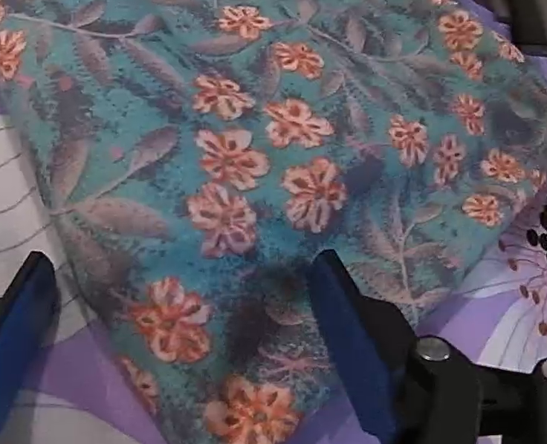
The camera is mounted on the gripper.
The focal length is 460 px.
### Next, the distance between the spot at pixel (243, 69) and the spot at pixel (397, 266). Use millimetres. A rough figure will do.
Approx. 76 millimetres.

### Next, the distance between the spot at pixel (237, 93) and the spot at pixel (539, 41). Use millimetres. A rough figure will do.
Approx. 167 millimetres.

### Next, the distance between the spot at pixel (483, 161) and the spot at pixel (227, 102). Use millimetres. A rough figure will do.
Approx. 105 millimetres.

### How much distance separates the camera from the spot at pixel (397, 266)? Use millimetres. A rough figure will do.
Approx. 133 millimetres.

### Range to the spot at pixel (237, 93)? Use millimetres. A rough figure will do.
Approx. 128 millimetres.

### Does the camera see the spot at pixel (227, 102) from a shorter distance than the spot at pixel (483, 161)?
Yep.

